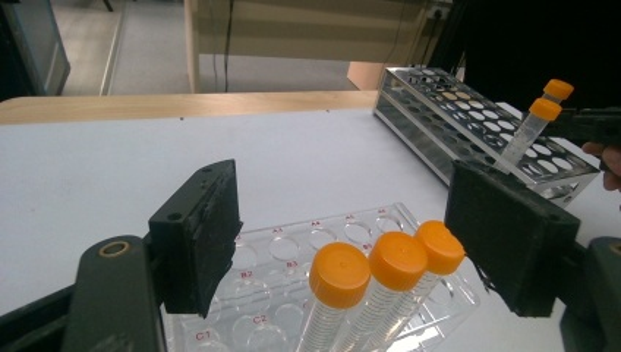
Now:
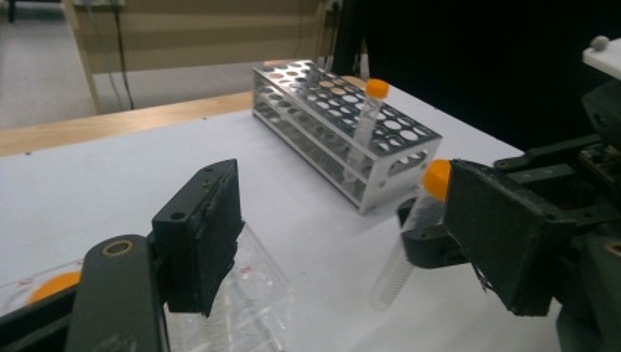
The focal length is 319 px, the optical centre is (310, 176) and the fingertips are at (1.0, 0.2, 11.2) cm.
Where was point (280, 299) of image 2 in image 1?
[464, 313]
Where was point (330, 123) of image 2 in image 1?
[473, 136]
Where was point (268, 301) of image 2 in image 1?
[449, 313]
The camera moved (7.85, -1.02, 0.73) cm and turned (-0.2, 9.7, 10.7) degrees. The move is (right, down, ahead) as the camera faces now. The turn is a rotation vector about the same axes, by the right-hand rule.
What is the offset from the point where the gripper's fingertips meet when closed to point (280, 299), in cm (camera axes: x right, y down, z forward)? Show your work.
In image 1: (464, 313)
Lens distortion: small
Corrected for the turn = (464, 313) rotated by (0.2, -9.7, -10.7) degrees = (422, 278)
Shift in x = 422 − 280 = 142 px
Pixels from centre = 422 − 310 = 112 px
Depth = (focal length × move right − pixels from centre × move ahead) / shift = (319 × 7.85 − 112 × 0.73) / 142 = (2504.15 − 81.76) / 142 = 2422.39 / 142 = 17.1 cm
Right of the camera = (x − centre x) × depth / focal length = (280 − 310) × 17.1 / 319 = -1.6 cm
Down from the camera = (y − centre y) × depth / focal length = (299 − 176) × 17.1 / 319 = 6.6 cm
Offset = (right, down, depth) − fingertips = (-1.6, 6.6, 17.1) − (1.0, 0.2, 11.2) = (-2.6, 6.4, 5.9) cm
Between the fingers? no
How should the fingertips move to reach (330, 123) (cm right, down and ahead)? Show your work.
In image 1: (473, 136)
Lens distortion: small
Corrected for the turn = (473, 136) rotated by (0.2, -9.7, -10.7) degrees = (401, 115)
Shift in x = 401 − 330 = 71 px
Pixels from centre = 401 − 310 = 91 px
Depth = (focal length × move right − pixels from centre × move ahead) / shift = (319 × 7.85 − 91 × 0.73) / 71 = (2504.15 − 66.43) / 71 = 2437.72 / 71 = 34.3 cm
Right of the camera = (x − centre x) × depth / focal length = (330 − 310) × 34.3 / 319 = 2.2 cm
Down from the camera = (y − centre y) × depth / focal length = (123 − 176) × 34.3 / 319 = -5.7 cm
Offset = (right, down, depth) − fingertips = (2.2, -5.7, 34.3) − (1.0, 0.2, 11.2) = (1.2, -5.9, 23.1) cm
Between the fingers? no
